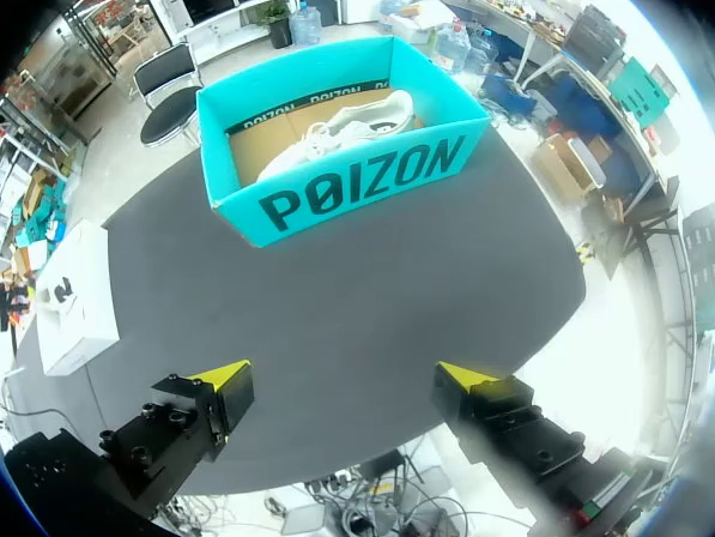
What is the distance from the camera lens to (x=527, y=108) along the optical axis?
1382 millimetres

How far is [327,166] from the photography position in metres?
0.28

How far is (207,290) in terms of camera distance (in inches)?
15.01

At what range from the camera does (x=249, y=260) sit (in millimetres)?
395

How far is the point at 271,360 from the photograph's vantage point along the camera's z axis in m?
0.36

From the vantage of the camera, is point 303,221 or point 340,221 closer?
point 303,221

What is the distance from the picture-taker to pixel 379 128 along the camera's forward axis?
0.40 m

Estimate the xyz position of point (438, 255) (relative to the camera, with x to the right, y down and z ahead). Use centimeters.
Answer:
(13.4, -2.1, 40.3)

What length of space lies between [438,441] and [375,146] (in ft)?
3.88

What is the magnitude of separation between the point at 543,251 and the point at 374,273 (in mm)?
356

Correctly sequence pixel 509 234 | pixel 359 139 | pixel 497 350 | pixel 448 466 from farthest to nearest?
1. pixel 448 466
2. pixel 509 234
3. pixel 497 350
4. pixel 359 139

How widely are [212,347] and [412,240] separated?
1.247 feet

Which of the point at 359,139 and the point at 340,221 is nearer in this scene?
the point at 359,139

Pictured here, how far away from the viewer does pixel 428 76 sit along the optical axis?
0.36 metres

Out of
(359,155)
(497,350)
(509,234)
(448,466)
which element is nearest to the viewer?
(359,155)

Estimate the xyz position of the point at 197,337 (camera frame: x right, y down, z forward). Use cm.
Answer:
(-27.6, 11.8, 36.2)

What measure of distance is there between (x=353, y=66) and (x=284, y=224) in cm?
37.4

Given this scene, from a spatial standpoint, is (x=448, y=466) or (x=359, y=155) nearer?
(x=359, y=155)

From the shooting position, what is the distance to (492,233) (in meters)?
0.42

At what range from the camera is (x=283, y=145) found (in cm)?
44.0

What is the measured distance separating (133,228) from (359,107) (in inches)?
21.58

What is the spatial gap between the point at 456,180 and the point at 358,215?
20.6 cm

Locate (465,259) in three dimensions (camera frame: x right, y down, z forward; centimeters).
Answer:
(18.3, -1.6, 40.3)
